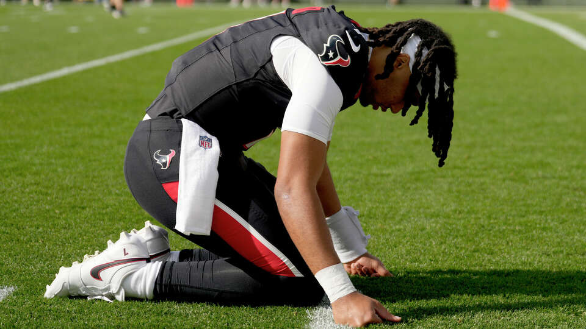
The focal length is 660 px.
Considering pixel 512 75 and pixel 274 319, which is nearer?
pixel 274 319

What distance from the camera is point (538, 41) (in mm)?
13477

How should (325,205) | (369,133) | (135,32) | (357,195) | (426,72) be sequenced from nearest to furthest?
1. (426,72)
2. (325,205)
3. (357,195)
4. (369,133)
5. (135,32)

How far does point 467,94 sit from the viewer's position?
8.17 m

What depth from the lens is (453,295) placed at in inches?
115

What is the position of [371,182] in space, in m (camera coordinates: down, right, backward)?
(0.13, 0.56, -4.75)

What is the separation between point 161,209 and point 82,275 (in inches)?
17.5

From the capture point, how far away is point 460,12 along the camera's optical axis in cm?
2411

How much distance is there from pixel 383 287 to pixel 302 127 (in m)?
1.06

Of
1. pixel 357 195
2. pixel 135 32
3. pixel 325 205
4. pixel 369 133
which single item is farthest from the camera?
pixel 135 32

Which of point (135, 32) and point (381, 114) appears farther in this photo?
point (135, 32)

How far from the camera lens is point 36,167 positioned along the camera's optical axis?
480cm

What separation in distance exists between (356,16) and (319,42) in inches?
764

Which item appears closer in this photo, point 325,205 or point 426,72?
point 426,72

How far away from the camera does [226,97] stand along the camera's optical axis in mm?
2615

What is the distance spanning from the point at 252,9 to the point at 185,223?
24.1m

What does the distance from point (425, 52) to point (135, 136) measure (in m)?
1.24

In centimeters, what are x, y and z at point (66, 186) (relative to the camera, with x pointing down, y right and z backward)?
(14, -151, -443)

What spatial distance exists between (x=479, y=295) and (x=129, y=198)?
2.31 meters

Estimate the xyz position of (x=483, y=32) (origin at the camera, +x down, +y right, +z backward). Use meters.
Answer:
(-3.09, 4.45, -15.54)

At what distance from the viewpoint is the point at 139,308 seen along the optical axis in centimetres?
272

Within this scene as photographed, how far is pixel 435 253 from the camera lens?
11.3ft

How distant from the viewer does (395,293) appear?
2928mm
